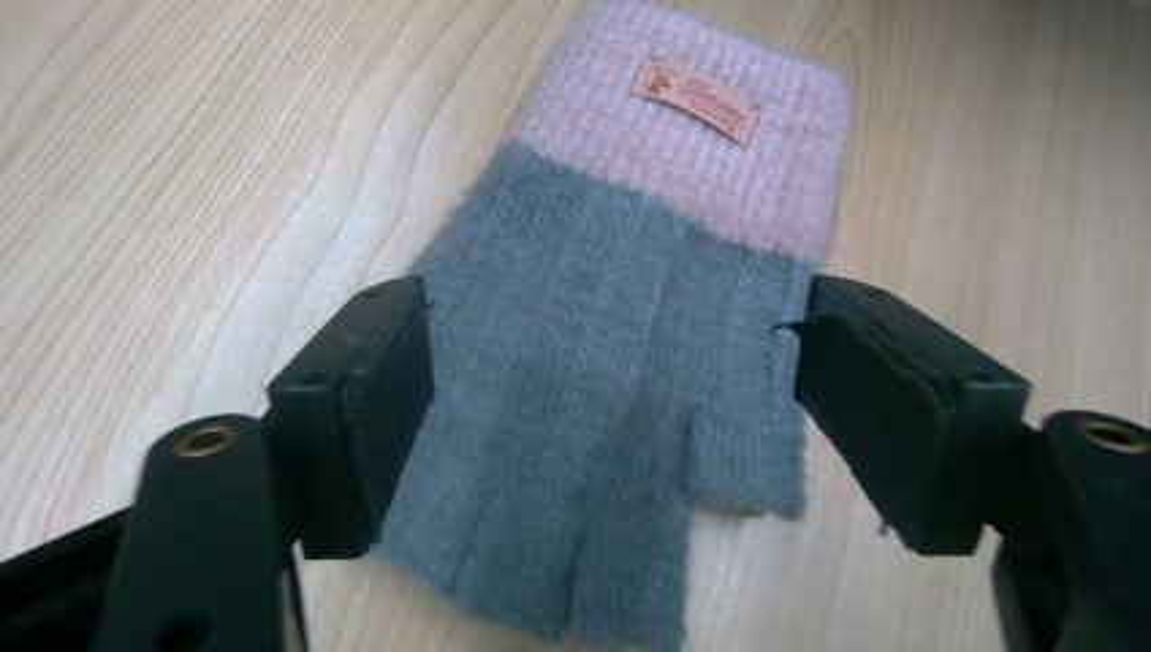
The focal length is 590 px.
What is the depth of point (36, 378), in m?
0.145
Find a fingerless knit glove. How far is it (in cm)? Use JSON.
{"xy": [639, 395], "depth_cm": 13.9}
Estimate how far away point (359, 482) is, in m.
0.073
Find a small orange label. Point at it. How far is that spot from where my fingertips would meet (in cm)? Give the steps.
Where the fingertips would meet: at (626, 365), depth ≈ 11.4 cm
Small orange label: at (696, 99), depth ≈ 14.4 cm
Forward = object depth - fingertip depth = 14.4 - 11.4 = 3.0 cm
Right of the fingertips ≈ 2.0 cm
Down from the fingertips ≈ -6.3 cm
Distance = √(forward² + right² + down²) = √(3.0² + 2.0² + (-6.3)²) = 7.3 cm
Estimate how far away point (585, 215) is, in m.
0.143
